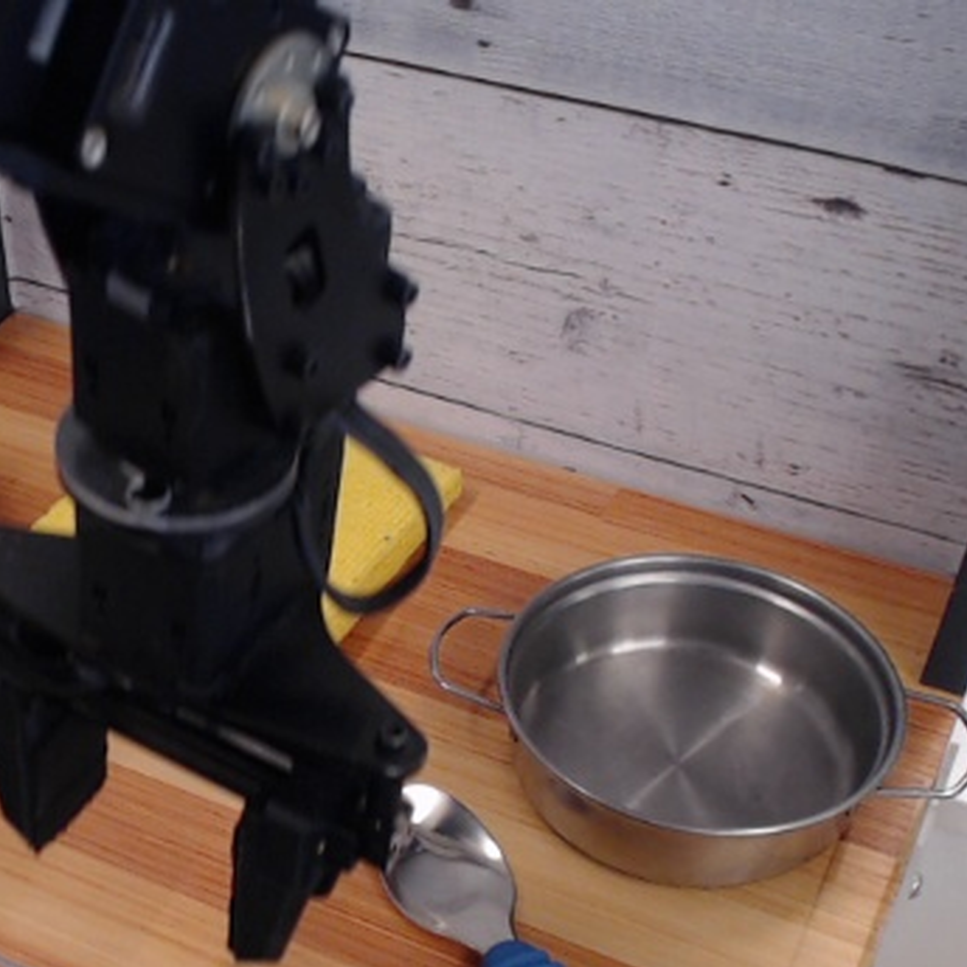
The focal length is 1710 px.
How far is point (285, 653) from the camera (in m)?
0.311
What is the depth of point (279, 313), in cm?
24.5
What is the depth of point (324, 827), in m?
0.309
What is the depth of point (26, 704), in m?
0.334
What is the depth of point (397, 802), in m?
0.311
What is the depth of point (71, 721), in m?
0.355
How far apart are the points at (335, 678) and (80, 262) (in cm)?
9.1
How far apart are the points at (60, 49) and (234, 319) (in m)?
0.058
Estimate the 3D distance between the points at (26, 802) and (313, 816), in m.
0.076
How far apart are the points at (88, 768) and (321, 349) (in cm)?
14.0
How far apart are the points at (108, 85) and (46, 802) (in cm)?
19.1
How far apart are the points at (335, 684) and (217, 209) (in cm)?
10.2
